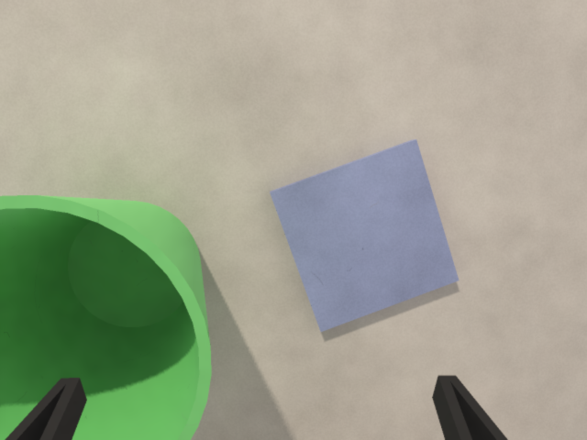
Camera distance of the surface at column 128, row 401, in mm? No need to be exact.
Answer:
161
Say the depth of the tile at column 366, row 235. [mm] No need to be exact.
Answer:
213
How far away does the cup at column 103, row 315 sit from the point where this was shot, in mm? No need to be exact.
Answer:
210
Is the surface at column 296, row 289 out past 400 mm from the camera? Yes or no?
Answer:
no
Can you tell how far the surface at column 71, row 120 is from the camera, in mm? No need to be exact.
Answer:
200
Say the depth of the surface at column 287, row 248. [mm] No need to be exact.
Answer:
217
